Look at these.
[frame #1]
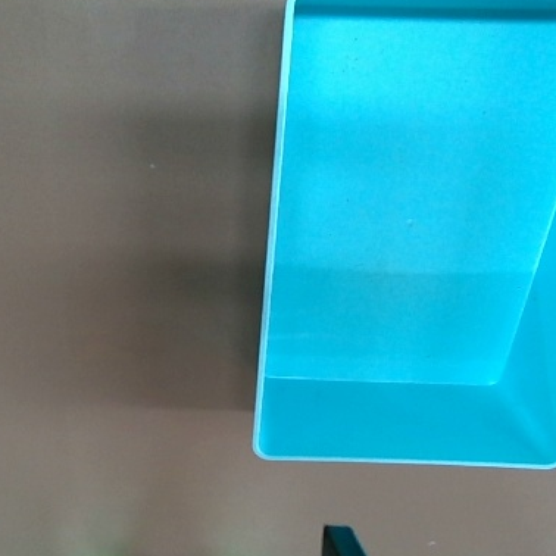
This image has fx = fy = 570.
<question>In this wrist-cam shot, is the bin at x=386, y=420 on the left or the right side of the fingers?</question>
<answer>right</answer>
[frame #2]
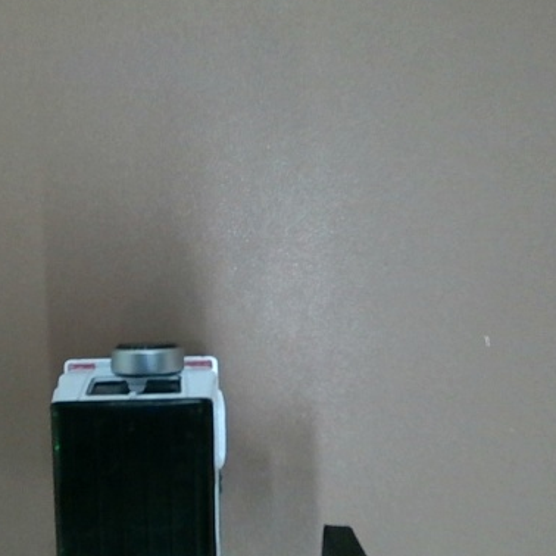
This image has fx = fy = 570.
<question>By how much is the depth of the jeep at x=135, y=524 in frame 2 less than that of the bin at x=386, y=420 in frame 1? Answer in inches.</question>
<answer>13.2</answer>
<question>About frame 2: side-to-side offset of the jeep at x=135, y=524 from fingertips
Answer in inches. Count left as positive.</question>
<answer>+0.2</answer>
